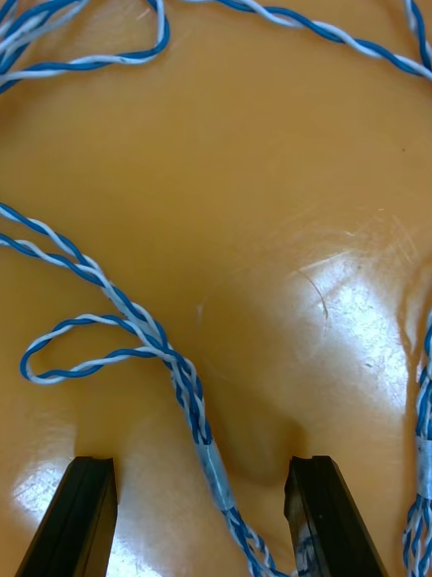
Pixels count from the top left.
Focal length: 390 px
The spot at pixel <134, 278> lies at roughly 9 centimeters from the camera.
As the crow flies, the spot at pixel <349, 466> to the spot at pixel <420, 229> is 7 centimeters.
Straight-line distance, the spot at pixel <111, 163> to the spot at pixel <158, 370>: 5 centimeters.
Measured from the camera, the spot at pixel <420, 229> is 9 centimeters away.
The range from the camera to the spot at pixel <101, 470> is 9 centimeters.
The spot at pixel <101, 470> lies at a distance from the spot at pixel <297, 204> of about 8 centimeters.
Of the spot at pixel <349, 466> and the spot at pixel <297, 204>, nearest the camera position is the spot at pixel <297, 204>.
